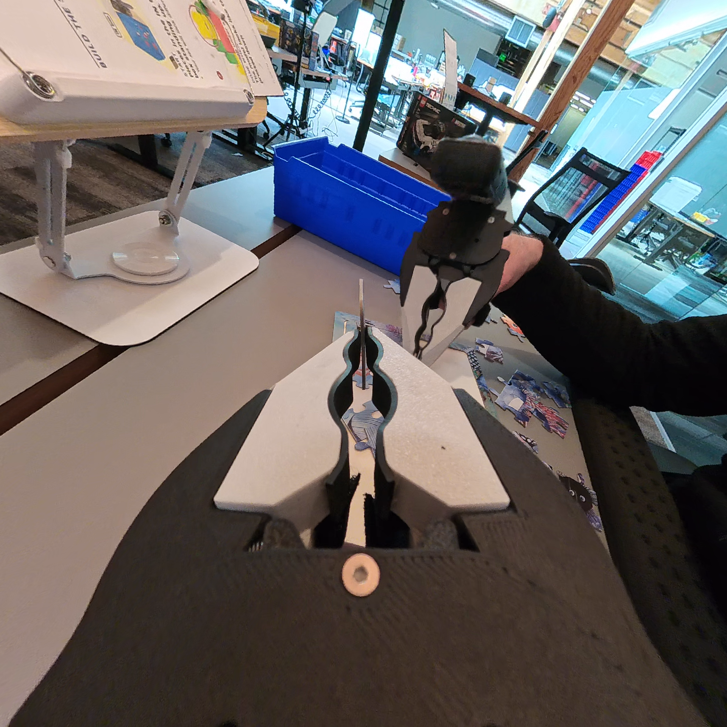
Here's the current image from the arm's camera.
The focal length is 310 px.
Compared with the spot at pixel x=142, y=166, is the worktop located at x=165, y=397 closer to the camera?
yes
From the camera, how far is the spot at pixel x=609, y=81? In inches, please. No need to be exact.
That's 188 in.
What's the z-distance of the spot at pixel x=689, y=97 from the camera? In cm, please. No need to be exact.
I'd estimate 351 cm.
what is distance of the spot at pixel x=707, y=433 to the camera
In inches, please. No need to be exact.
Roughly 85 in from the viewpoint.
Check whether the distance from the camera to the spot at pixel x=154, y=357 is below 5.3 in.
no
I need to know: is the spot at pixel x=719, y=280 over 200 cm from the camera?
yes
